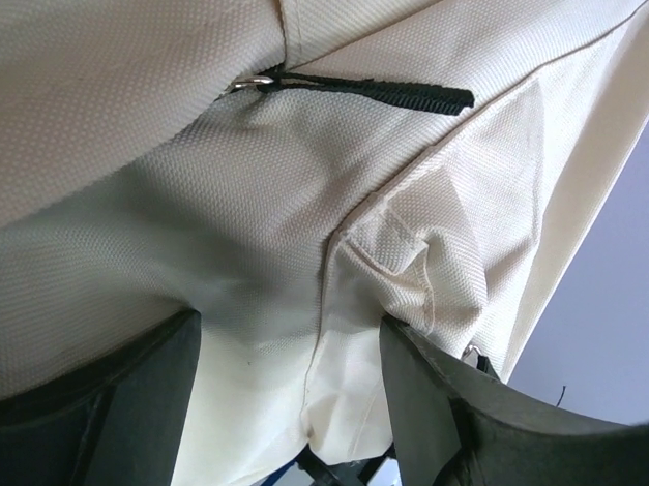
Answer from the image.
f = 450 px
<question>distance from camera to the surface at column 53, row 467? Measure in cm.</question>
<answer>6.2 cm</answer>
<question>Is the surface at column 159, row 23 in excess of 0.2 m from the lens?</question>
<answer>No</answer>
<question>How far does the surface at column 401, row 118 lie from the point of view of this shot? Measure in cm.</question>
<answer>10.9 cm</answer>
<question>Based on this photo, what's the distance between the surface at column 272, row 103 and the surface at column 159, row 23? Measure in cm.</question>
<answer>2.7 cm</answer>
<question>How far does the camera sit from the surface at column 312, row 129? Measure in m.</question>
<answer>0.103 m</answer>
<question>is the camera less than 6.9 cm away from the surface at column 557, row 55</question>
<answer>No</answer>
